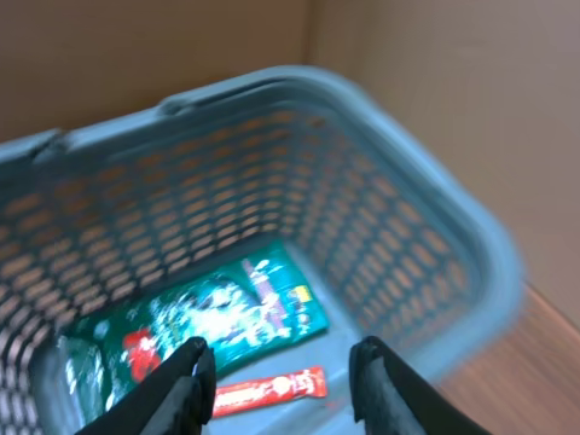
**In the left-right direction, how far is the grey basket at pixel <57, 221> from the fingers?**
left: 206 millimeters

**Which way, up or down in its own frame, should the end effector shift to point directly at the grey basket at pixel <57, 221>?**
down

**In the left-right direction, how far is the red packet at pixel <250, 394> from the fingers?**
left: 40 millimeters

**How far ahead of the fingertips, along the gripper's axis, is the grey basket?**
242 millimeters

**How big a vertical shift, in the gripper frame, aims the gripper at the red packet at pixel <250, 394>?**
down: 294 millimeters

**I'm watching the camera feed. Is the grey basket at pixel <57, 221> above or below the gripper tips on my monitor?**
above

